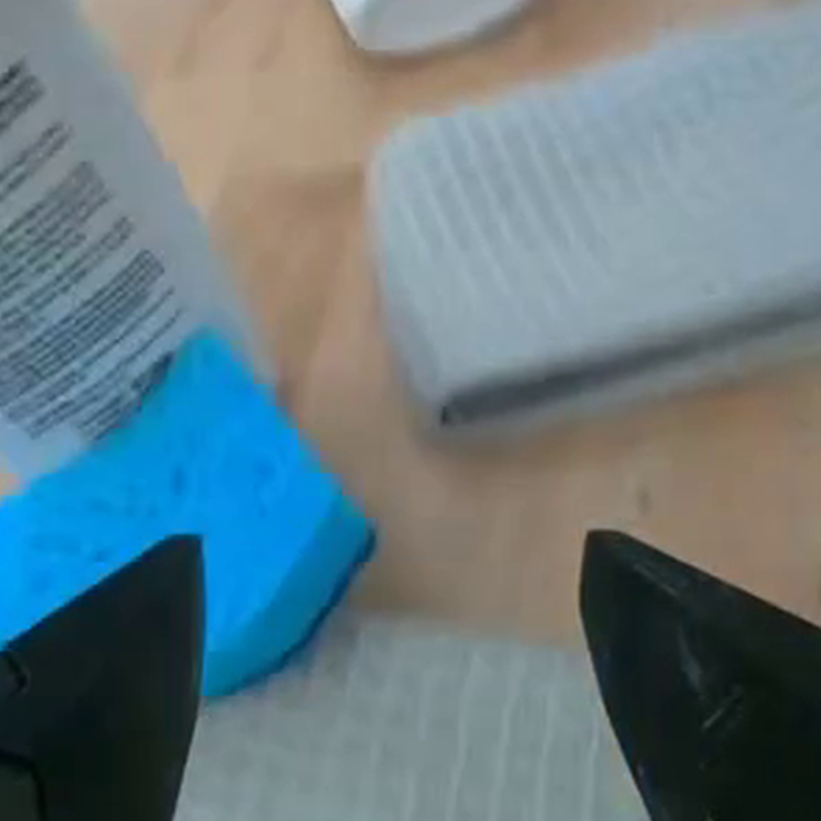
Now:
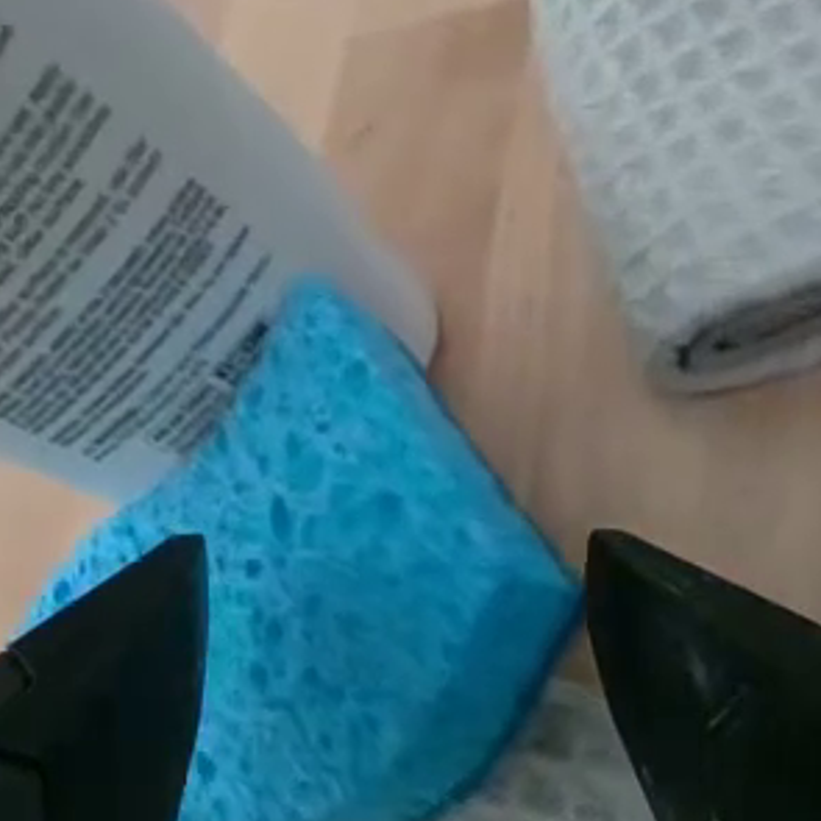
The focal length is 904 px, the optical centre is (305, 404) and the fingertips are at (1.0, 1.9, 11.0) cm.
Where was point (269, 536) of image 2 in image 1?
[156, 501]
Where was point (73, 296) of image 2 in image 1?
[56, 310]
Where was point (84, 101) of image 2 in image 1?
[98, 186]
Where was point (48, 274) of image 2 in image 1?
[46, 291]
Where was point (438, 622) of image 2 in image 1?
[275, 552]
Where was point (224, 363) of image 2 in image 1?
[137, 378]
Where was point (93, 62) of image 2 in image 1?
[110, 163]
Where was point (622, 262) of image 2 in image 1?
[410, 347]
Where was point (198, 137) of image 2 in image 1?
[156, 222]
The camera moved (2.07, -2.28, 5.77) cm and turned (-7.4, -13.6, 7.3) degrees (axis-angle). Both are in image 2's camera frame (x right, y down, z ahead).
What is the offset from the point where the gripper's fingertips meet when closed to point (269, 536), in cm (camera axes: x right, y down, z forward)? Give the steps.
Same point in image 1: (156, 501)
Lens distortion: small
Corrected for the turn = (156, 501) rotated by (7.4, 13.6, -7.3) degrees = (378, 388)
Parallax in y = 388 − 536 = -148 px
Pixels from centre = 388 − 404 = -16 px
Depth = (focal length × move down − pixels from centre × move ahead) / parallax = (904 × (-2.28) − (-16) × 5.77) / (-148) = (-2061.12 − (-92.32)) / (-148) = -1968.8 / (-148) = 13.3 cm
Right of the camera = (x − centre x) × depth / focal length = (269 − 305) × 13.3 / 904 = -0.5 cm
Down from the camera = (y − centre y) × depth / focal length = (536 − 404) × 13.3 / 904 = 1.9 cm
Offset = (right, down, depth) − fingertips = (-0.5, 1.9, 13.3) − (1.0, 1.9, 11.0) = (-1.5, 0.0, 2.3) cm
Is that point where the fingertips would close? no
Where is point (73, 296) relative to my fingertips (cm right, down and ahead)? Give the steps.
Same point in image 1: (56, 310)
Lens distortion: small
Corrected for the turn = (56, 310) rotated by (7.4, 13.6, -7.3) degrees = (257, 214)
Parallax in x = 257 − 73 = 184 px
Pixels from centre = 257 − 305 = -48 px
Depth = (focal length × move right − pixels from centre × move ahead) / parallax = (904 × 2.07 − (-48) × 5.77) / 184 = (1871.28 − (-276.96)) / 184 = 2148.24 / 184 = 11.7 cm
Right of the camera = (x − centre x) × depth / focal length = (73 − 305) × 11.7 / 904 = -3.0 cm
Down from the camera = (y − centre y) × depth / focal length = (296 − 404) × 11.7 / 904 = -1.4 cm
Offset = (right, down, depth) − fingertips = (-3.0, -1.4, 11.7) − (1.0, 1.9, 11.0) = (-4.0, -3.3, 0.7) cm
Is that point where the fingertips would close? no
